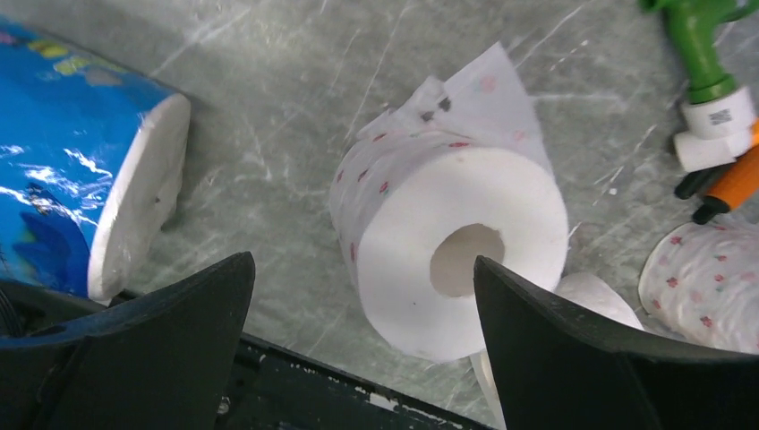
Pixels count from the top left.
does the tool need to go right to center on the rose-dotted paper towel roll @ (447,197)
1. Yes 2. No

1.

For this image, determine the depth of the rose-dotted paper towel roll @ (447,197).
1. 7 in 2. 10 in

1.

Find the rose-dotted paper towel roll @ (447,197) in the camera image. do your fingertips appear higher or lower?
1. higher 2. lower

2.

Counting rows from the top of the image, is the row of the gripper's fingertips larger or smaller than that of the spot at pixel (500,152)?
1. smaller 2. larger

2.

